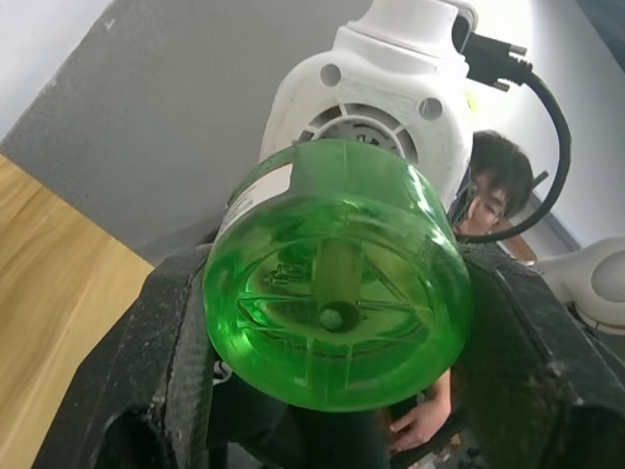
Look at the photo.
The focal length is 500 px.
[INFO] shallower of the point at (4,328) and the point at (186,295): The point at (186,295)
[INFO] the point at (89,103) z distance from camera: 728 mm
[INFO] the point at (230,250) distance to camera: 78 mm
[INFO] the point at (170,258) camera depth: 86 mm
[INFO] range to the point at (100,38): 682 mm
